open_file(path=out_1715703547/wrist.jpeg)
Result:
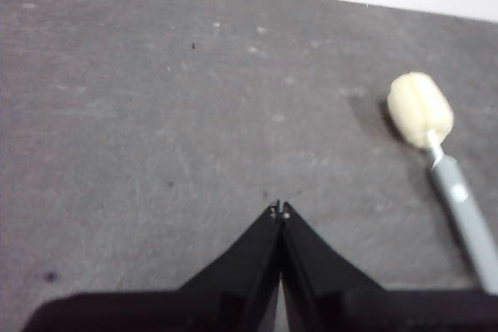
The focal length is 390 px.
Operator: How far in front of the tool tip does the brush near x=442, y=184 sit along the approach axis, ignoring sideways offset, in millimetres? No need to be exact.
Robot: around 190 millimeters
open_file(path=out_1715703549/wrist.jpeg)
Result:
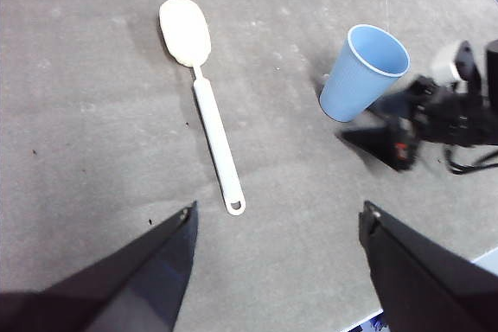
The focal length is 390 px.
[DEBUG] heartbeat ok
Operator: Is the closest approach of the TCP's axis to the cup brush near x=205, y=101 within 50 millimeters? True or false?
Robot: false
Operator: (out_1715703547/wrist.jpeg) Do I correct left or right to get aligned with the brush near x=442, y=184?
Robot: right
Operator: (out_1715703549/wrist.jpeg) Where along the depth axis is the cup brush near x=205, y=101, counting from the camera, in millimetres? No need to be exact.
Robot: around 437 millimeters
